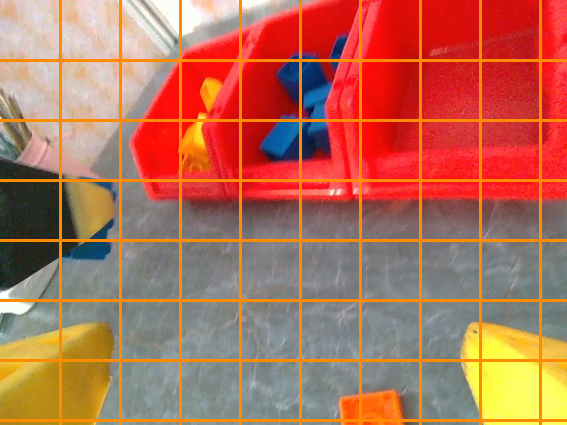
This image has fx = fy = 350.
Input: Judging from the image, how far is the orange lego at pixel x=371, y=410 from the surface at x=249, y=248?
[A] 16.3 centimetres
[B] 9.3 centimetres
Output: [A] 16.3 centimetres
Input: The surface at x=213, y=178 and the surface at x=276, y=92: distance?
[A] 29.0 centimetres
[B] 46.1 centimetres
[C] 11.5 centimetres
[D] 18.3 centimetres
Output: [C] 11.5 centimetres
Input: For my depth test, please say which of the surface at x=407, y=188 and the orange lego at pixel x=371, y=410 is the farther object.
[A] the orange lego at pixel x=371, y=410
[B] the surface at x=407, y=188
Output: [B] the surface at x=407, y=188
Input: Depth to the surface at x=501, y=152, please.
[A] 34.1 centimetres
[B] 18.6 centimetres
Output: [B] 18.6 centimetres
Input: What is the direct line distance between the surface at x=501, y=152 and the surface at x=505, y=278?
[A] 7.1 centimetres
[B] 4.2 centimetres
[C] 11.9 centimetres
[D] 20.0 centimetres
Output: [A] 7.1 centimetres
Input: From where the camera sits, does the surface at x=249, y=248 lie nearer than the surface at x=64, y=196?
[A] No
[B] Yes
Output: [A] No
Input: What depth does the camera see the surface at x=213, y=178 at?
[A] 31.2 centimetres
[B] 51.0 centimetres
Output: [A] 31.2 centimetres
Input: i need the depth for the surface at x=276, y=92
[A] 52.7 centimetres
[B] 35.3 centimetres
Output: [B] 35.3 centimetres
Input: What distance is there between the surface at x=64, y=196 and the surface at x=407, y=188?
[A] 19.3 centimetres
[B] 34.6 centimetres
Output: [A] 19.3 centimetres
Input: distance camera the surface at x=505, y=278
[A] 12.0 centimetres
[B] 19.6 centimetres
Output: [B] 19.6 centimetres
